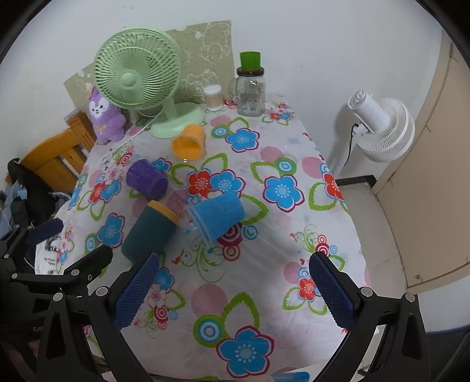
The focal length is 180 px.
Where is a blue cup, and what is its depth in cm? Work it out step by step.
Location: (217, 216)
Endpoints: (209, 198), (227, 230)
Span in pixels = sqrt((227 - 209)^2 + (230 - 198)^2) = 37 px
Physical span ≈ 5.6 cm
Depth = focal length * physical span / span in pixels = 180 * 5.6 / 37 = 27.2 cm
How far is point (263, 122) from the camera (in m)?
0.47
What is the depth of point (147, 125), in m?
0.48
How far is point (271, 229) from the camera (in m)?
0.31
